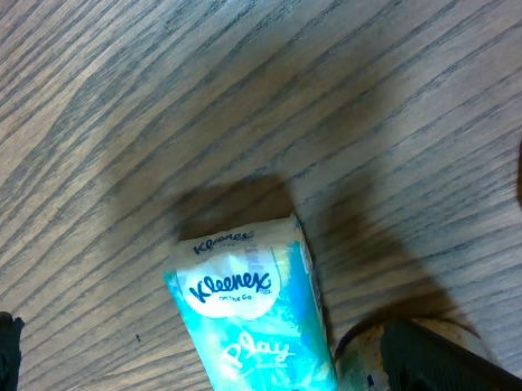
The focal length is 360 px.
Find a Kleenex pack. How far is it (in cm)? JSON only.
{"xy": [241, 284], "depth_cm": 12.9}
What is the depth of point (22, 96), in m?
0.144
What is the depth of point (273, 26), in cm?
12.1
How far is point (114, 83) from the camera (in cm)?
13.6
